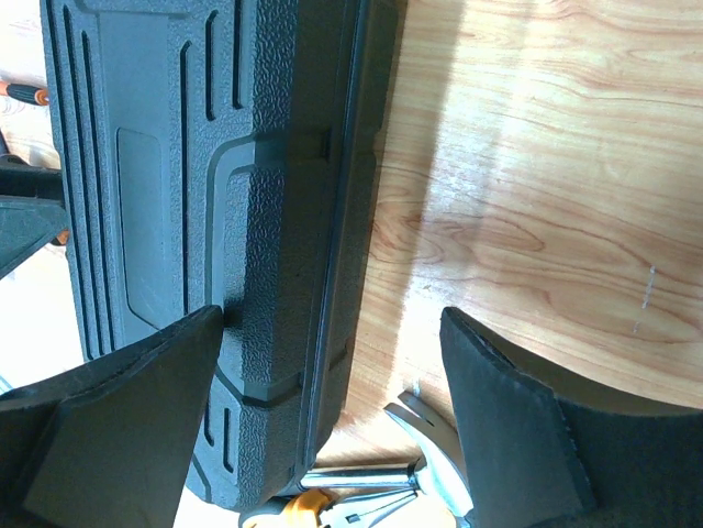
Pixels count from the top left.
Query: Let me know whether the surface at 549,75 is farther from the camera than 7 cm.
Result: yes
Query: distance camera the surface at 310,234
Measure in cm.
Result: It's roughly 14.7 cm from the lens.
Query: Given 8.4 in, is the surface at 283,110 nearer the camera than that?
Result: yes
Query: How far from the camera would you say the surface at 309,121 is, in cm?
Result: Depth: 12.9 cm.
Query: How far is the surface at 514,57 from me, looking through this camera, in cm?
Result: Roughly 13.8 cm from the viewpoint.
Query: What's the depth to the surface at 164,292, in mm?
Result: Estimated at 169 mm.
